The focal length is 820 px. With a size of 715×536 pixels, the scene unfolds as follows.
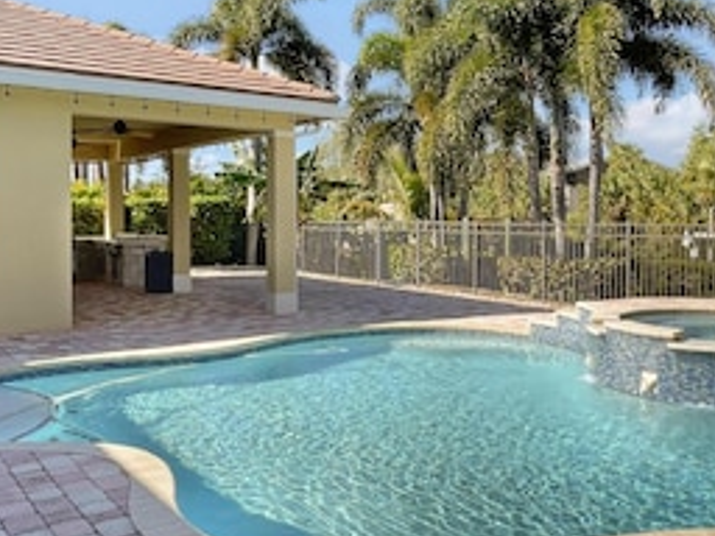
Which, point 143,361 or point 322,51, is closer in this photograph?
point 143,361

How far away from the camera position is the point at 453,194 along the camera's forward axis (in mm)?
24861

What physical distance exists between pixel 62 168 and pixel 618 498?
9.66 m

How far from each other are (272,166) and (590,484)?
9.76 metres

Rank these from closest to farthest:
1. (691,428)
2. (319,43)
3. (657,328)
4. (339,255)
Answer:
(691,428) → (657,328) → (339,255) → (319,43)

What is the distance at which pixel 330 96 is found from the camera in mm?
14494

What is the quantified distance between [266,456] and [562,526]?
9.17ft

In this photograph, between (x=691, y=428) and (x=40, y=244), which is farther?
(x=40, y=244)

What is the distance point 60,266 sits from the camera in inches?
501

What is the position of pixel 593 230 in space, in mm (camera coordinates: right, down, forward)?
(4698, -747, 15704)

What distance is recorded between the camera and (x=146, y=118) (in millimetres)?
13325

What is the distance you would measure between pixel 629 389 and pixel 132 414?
5.41 meters

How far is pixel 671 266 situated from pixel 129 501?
11795 mm

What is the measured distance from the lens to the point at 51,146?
40.9 ft

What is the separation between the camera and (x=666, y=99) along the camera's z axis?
1692 centimetres

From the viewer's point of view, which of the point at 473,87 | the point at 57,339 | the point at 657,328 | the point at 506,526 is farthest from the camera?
the point at 473,87

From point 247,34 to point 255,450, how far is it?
2175 centimetres

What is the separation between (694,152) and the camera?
121ft

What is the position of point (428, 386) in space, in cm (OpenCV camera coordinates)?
(88, 139, 958)

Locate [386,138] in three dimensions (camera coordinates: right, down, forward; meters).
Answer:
(1.02, -3.86, 24.58)

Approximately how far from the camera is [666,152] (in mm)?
40354

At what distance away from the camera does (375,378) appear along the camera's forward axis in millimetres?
10103

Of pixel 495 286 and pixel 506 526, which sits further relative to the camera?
pixel 495 286
